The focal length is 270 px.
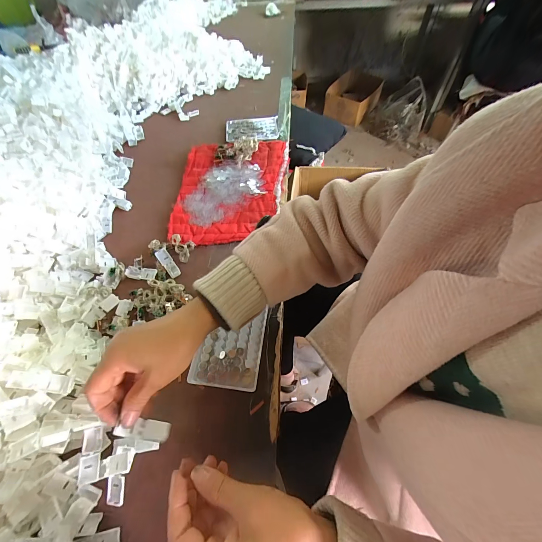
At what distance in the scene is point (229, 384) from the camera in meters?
0.360

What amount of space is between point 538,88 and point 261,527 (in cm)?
35.6

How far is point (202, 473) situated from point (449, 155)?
32.5 cm

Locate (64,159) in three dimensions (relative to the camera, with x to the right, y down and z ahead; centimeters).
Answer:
(-42.7, -23.0, 56.1)

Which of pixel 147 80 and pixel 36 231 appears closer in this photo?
pixel 36 231

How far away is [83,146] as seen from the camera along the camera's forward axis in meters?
0.603

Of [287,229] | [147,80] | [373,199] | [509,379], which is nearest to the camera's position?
[509,379]

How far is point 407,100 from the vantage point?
1785 millimetres

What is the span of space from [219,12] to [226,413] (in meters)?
1.745

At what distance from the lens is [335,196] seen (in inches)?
12.32

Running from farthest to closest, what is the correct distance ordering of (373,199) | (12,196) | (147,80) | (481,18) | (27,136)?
(481,18) → (147,80) → (27,136) → (12,196) → (373,199)

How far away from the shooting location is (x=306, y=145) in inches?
38.95

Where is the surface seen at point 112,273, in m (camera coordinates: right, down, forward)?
(-0.268, 0.004, 0.459)

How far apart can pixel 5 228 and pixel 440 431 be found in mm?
608

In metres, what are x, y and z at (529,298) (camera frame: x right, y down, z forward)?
(0.143, 0.015, 0.150)

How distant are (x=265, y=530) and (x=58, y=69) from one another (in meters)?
1.039

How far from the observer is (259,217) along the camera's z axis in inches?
21.05

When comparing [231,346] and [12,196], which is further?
[12,196]

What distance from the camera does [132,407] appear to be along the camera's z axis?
0.268 metres

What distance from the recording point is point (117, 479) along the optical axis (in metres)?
0.306

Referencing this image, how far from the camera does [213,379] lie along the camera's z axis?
0.364 m

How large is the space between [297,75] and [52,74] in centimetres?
183.6

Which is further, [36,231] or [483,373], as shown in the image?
[36,231]
